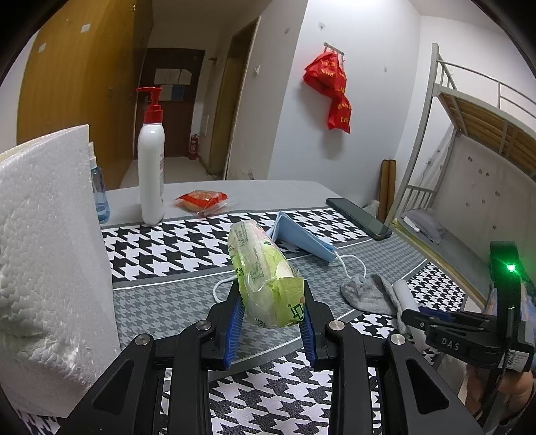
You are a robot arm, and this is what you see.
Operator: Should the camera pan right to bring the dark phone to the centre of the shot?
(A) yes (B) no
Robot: A
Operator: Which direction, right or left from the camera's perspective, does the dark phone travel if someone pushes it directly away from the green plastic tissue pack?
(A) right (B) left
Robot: A
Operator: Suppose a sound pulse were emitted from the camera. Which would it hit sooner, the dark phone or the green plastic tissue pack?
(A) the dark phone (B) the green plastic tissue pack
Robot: B
